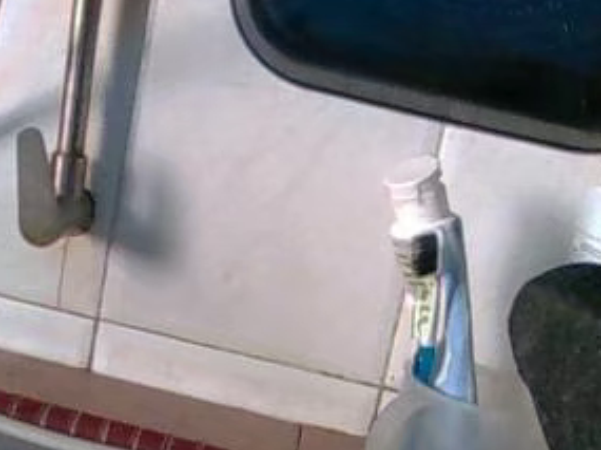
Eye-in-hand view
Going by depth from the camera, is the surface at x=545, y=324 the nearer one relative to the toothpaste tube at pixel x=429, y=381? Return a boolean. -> True
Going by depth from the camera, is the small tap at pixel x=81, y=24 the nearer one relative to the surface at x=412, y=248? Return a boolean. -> False
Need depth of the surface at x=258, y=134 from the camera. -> 52.3 cm.
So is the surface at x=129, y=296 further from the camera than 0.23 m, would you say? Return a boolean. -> True
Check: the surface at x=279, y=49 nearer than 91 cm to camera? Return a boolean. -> True
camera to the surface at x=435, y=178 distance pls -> 41.4 cm.
